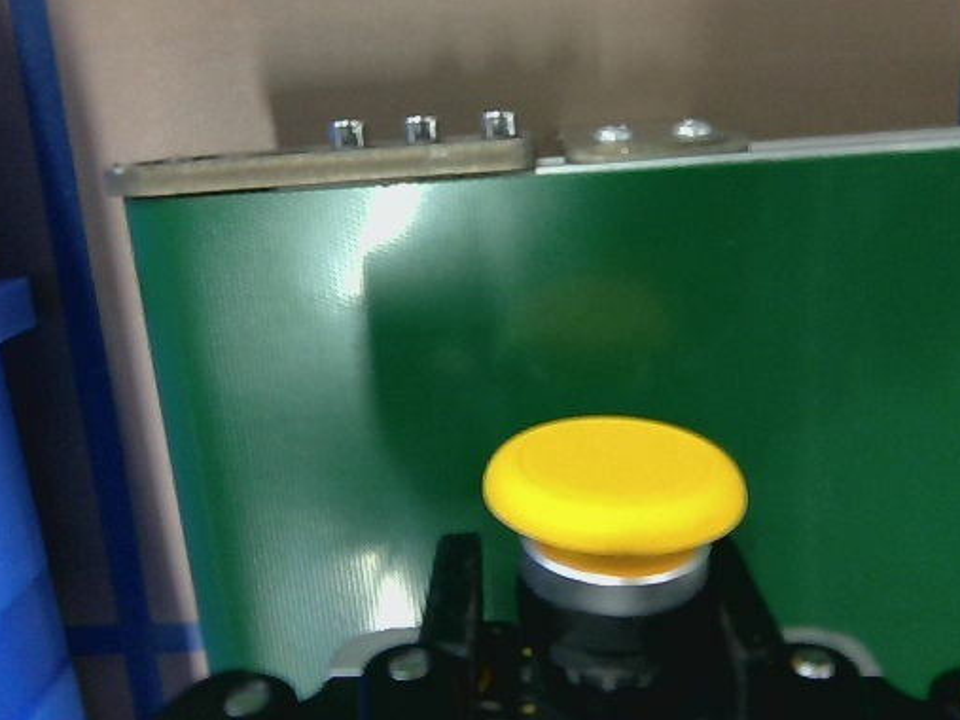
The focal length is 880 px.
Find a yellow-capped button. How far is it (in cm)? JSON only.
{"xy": [616, 495], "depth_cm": 13.5}
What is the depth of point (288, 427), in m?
0.173
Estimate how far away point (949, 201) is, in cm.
16.0
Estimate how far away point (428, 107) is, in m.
0.226
